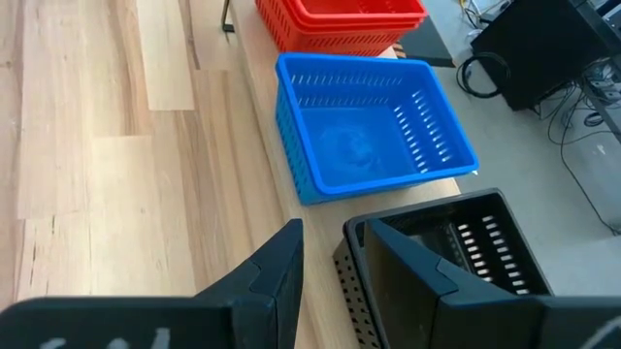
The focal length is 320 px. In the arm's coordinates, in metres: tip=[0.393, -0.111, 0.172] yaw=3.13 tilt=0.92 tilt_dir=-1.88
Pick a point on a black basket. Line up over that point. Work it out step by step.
Black basket: at (456, 253)
Spot straight below the gripper: (245, 297)
Error right in the image ≈ 0.179 m
Error up in the image ≈ 0.039 m
Image right, in the arm's axes = (cos(yaw), sin(yaw)) = (cos(3.13), sin(3.13)) = (-1.000, 0.012)
Image up, in the arm's axes = (-sin(yaw), cos(yaw)) = (-0.012, -1.000)
Move = error right × image right + error up × image up = 0.179 × (-1.000, 0.012) + 0.039 × (-0.012, -1.000) = (-0.179, -0.037) m
New position = tip + move = (0.393, -0.111) + (-0.179, -0.037) = (0.214, -0.148) m
Length of the move = √((-0.179)² + (-0.037)²) = 0.183 m
Lined up already (within 0.02 m)? 0.183 ≥ 0.02, so no
